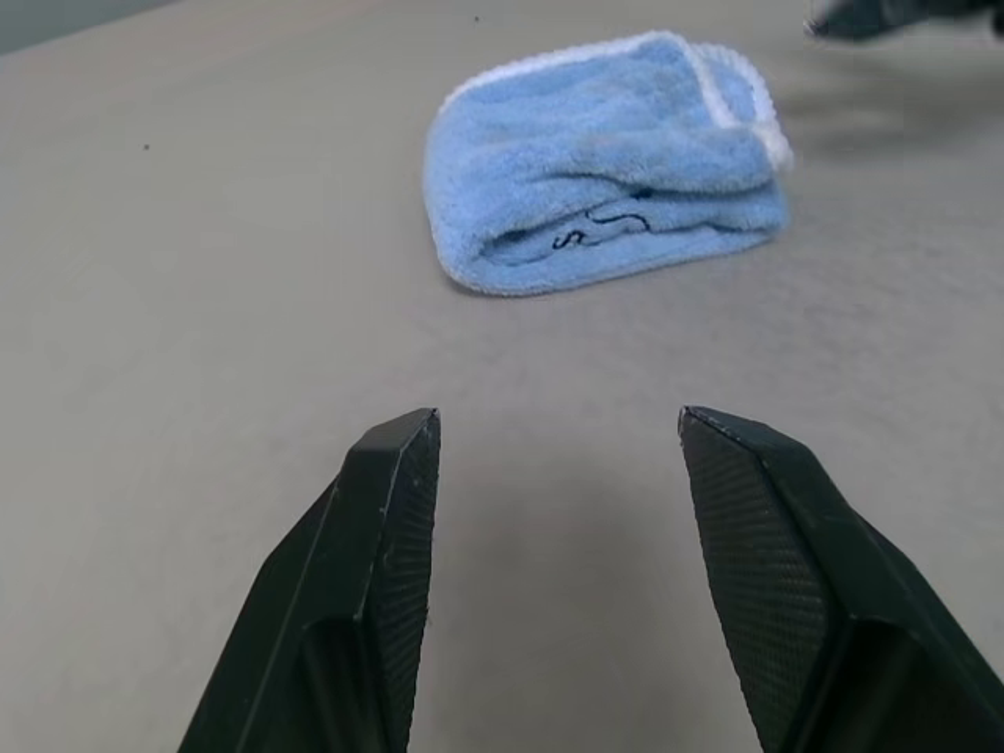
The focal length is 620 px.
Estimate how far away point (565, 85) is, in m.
0.25
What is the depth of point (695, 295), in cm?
22.6
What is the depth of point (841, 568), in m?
0.06
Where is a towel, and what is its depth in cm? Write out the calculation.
Position in the image: (603, 162)
Edges: (425, 200), (778, 122)
Apparent size = √((778 − 425)² + (200 − 122)²) = 362 px
Physical size ≈ 13.3 cm
Depth = focal length × physical size ÷ apparent size = 620 × 13.3 ÷ 362 = 22.8 cm
